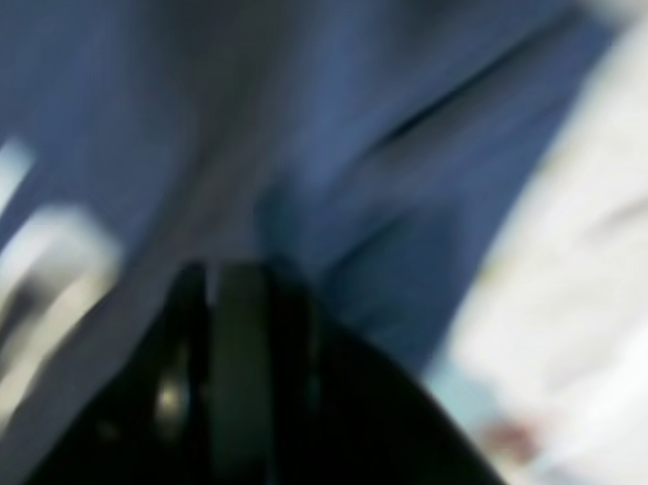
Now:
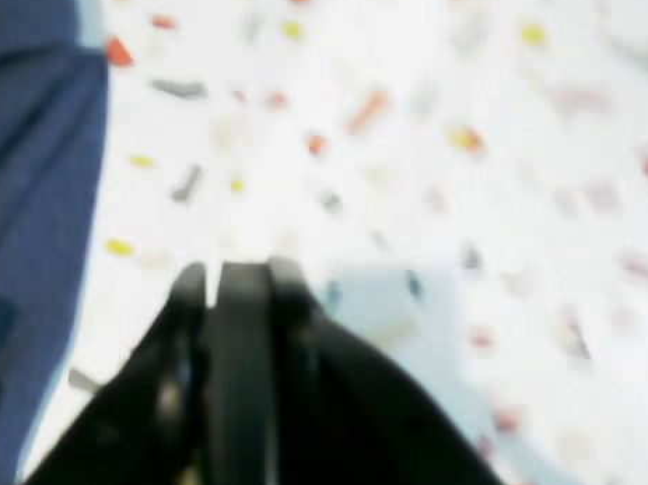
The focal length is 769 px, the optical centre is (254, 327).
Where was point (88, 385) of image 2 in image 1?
hidden
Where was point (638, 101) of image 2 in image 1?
out of view
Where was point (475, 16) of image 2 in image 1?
out of view
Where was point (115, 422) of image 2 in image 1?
on the gripper
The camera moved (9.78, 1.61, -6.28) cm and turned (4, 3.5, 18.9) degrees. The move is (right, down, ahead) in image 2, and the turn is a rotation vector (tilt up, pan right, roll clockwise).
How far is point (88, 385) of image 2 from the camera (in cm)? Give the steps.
Match in image 1: hidden, so can't triangulate
Estimated depth ≈ 23.8 cm
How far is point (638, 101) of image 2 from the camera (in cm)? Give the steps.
Match in image 1: out of view, so can't triangulate
Estimated depth ≈ 25.7 cm
